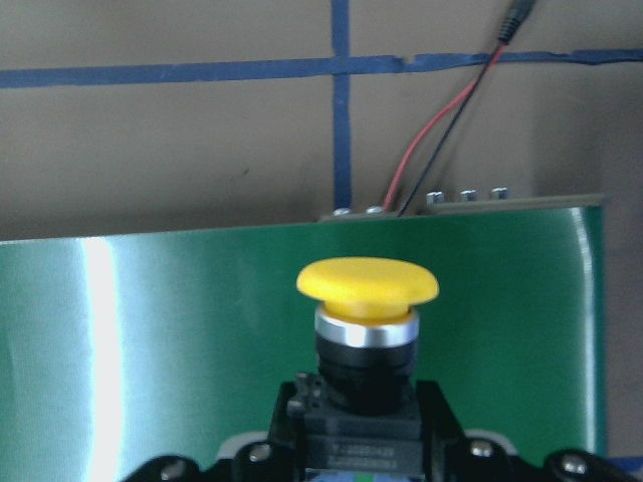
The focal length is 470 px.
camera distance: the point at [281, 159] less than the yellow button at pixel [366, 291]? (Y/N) N
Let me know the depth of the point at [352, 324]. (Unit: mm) 135
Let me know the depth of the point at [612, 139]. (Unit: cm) 27.0
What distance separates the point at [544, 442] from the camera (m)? 0.209
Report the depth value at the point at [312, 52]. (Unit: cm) 26.6
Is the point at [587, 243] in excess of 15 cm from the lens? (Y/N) Y
